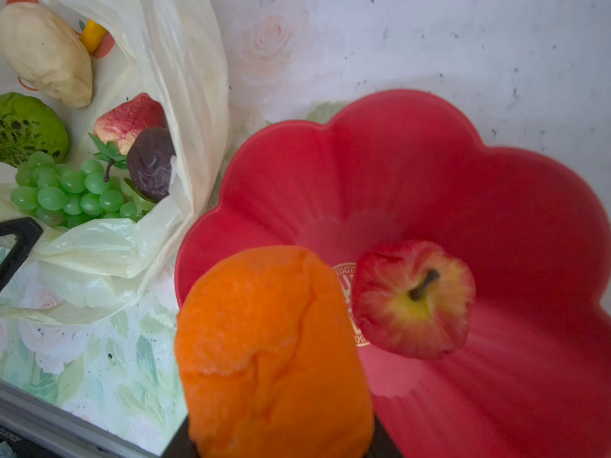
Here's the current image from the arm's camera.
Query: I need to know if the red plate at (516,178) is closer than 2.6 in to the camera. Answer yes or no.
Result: no
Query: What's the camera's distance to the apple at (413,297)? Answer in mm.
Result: ~136 mm
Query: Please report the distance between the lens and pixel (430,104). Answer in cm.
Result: ~15.4 cm
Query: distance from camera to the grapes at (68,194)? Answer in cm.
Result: ~21.3 cm
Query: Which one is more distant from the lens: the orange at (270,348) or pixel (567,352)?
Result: pixel (567,352)
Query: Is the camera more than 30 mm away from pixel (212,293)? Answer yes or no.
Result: yes
